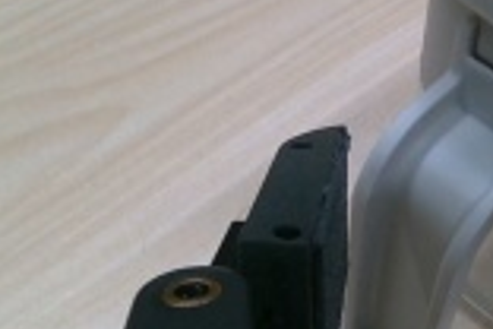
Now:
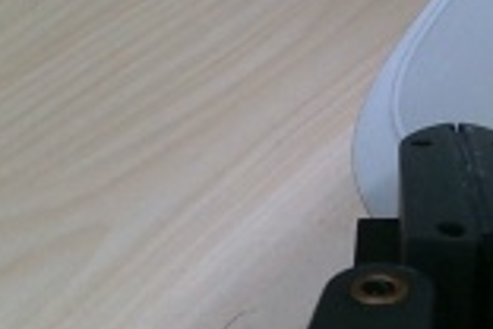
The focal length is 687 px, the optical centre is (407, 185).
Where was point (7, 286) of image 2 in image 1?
[18, 155]
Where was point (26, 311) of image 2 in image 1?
[35, 180]
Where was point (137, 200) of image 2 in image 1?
[161, 86]
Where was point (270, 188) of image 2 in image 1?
[301, 83]
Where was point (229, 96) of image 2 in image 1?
out of view
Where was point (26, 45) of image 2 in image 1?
out of view
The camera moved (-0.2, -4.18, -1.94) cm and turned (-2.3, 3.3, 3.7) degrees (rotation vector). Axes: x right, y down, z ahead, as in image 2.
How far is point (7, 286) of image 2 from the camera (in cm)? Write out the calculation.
Match in image 1: (18, 155)
Lens distortion: small
With the camera's turn undone = (18, 155) rotated by (2.3, -3.3, -3.7) degrees = (-39, 153)
Parallax in y = 153 − 286 = -133 px
Pixels from centre = 153 − 185 = -32 px
Depth = (focal length × move down − pixels from centre × move ahead) / parallax = (687 × (-4.18) − (-32) × (-1.94)) / (-133) = (-2871.66 − 62.08) / (-133) = -2933.74 / (-133) = 22.1 cm
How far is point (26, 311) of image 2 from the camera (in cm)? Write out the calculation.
Match in image 1: (35, 180)
Lens distortion: small
With the camera's turn undone = (35, 180) rotated by (2.3, -3.3, -3.7) degrees = (-18, 178)
Parallax in y = 178 − 311 = -133 px
Pixels from centre = 178 − 185 = -7 px
Depth = (focal length × move down − pixels from centre × move ahead) / parallax = (687 × (-4.18) − (-7) × (-1.94)) / (-133) = (-2871.66 − 13.58) / (-133) = -2885.24 / (-133) = 21.7 cm
